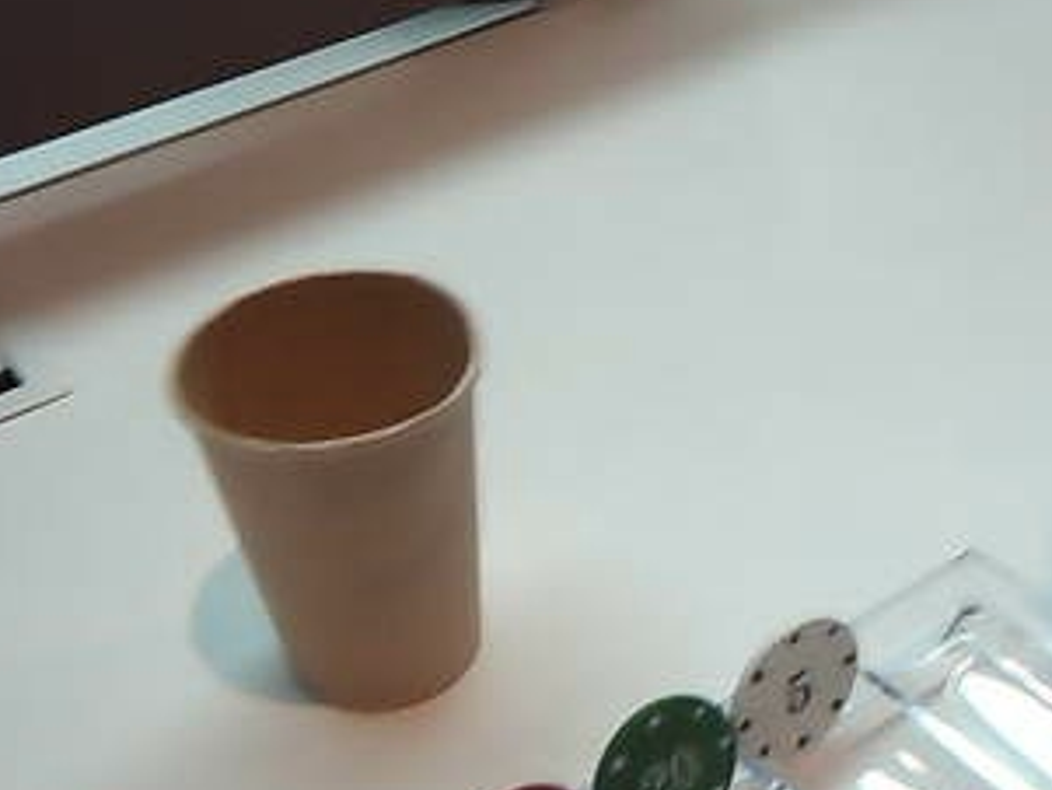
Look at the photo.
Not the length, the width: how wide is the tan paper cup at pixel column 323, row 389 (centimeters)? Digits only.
5.8
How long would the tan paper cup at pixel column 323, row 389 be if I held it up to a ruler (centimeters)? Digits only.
10.7
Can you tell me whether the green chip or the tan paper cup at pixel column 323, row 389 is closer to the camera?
green chip
